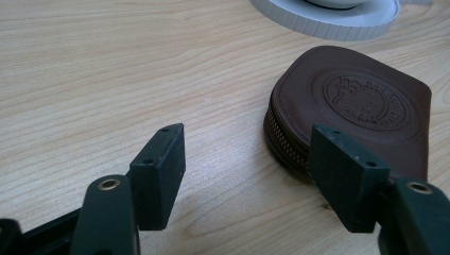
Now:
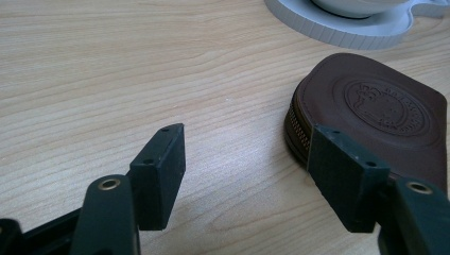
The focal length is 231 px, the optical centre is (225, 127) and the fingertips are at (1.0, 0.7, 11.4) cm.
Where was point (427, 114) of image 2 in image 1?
[408, 106]
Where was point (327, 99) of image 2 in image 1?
[305, 95]
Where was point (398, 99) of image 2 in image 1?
[380, 91]
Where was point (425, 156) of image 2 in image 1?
[405, 151]
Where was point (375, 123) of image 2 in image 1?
[354, 118]
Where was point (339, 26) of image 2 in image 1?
[323, 17]
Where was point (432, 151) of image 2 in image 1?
[413, 145]
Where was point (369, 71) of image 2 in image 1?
[352, 64]
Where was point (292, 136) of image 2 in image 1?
[271, 135]
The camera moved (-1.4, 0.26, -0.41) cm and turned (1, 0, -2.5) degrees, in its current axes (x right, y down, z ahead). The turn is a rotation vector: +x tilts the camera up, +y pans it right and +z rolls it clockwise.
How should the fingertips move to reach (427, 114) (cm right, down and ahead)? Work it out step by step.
In image 1: (408, 106)
Lens distortion: small
Without the rotation = (408, 106) rotated by (-1, 0, 2.5) degrees = (408, 118)
Shift in x = 408 - 427 = -19 px
Pixels from centre = 408 - 225 = 183 px
Depth = (focal length · move right - pixels from centre · move ahead) / shift = (231 · (-1.4) - 183 · (-0.41)) / (-19) = (-323.4 - (-75.03)) / (-19) = -248.37 / (-19) = 13.1 cm
Right of the camera ≈ 11.6 cm
Down from the camera ≈ -0.8 cm
From the fingertips = (right, down, depth) - fingertips = (11.6, -0.8, 13.1) - (1.0, 0.7, 11.4) = (10.6, -1.5, 1.7) cm
Between the fingers? no
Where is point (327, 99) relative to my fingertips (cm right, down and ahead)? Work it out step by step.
In image 1: (305, 95)
Lens distortion: small
Without the rotation = (305, 95) rotated by (-1, 0, 2.5) degrees = (306, 103)
Shift in x = 306 - 327 = -21 px
Pixels from centre = 306 - 225 = 81 px
Depth = (focal length · move right - pixels from centre · move ahead) / shift = (231 · (-1.4) - 81 · (-0.41)) / (-21) = (-323.4 - (-33.21)) / (-21) = -290.19 / (-21) = 13.8 cm
Right of the camera = (x - centre x) · depth / focal length = (327 - 225) · 13.8 / 231 = 6.1 cm
Down from the camera = (y - centre y) · depth / focal length = (99 - 127) · 13.8 / 231 = -1.7 cm
From the fingertips = (right, down, depth) - fingertips = (6.1, -1.7, 13.8) - (1.0, 0.7, 11.4) = (5.1, -2.4, 2.4) cm
Between the fingers? no
